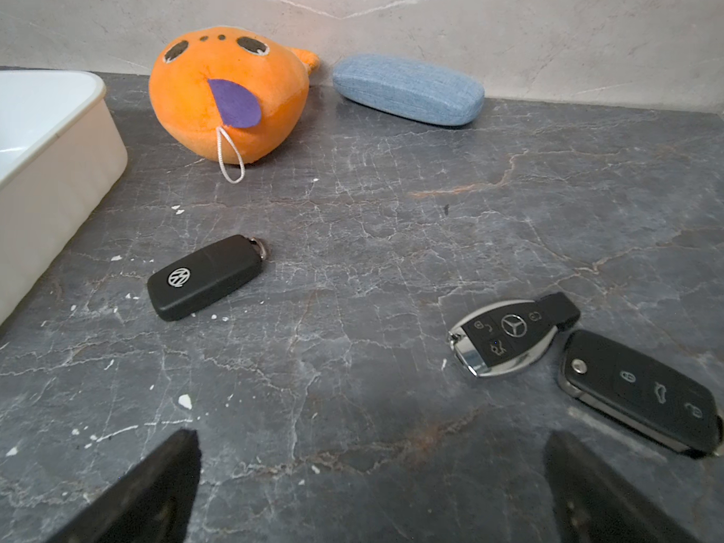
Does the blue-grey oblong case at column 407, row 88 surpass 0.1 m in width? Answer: No
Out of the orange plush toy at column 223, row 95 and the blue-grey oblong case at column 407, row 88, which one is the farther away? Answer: blue-grey oblong case
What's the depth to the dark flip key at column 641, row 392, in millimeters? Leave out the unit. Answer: 162
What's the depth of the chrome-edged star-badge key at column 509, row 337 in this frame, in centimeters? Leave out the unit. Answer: 18.1
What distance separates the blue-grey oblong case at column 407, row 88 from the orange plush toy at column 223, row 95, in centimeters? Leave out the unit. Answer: 16.2
